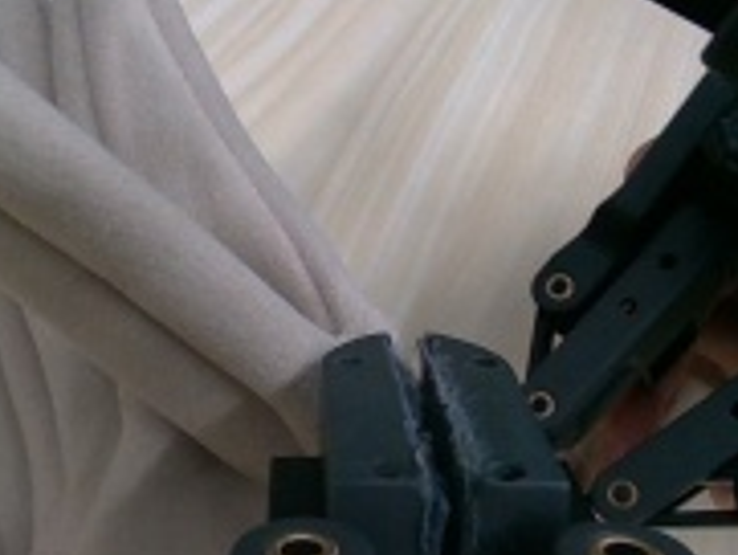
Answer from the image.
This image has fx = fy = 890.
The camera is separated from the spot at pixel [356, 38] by 29.6 centimetres.
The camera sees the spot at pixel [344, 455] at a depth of 8.2 centimetres.
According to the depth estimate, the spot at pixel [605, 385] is 16.1 centimetres from the camera.
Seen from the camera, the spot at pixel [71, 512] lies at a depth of 15.5 centimetres.
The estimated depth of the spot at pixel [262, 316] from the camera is 11.2 centimetres.
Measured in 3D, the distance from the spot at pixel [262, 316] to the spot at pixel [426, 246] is 13.6 centimetres.
